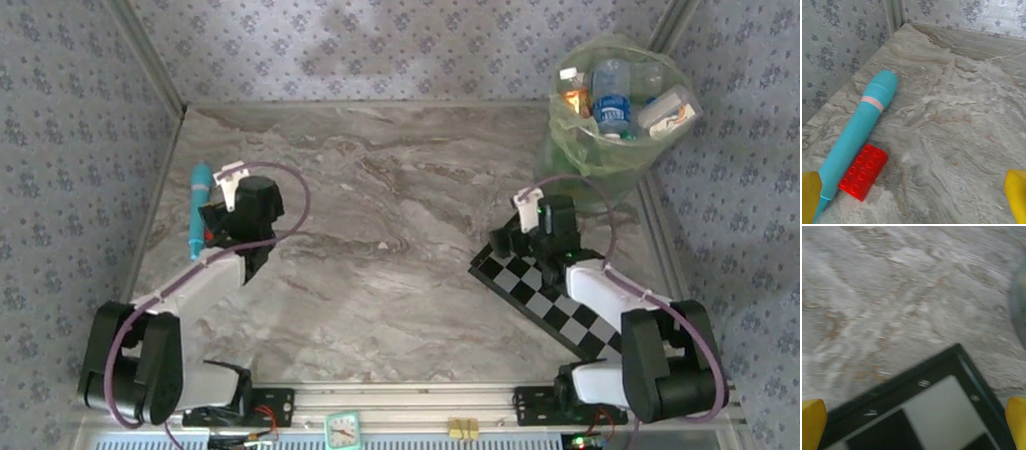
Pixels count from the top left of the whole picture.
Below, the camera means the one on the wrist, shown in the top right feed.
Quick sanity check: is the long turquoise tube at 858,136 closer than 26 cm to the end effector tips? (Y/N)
Y.

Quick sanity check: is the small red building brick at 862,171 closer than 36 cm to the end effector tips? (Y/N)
Y.

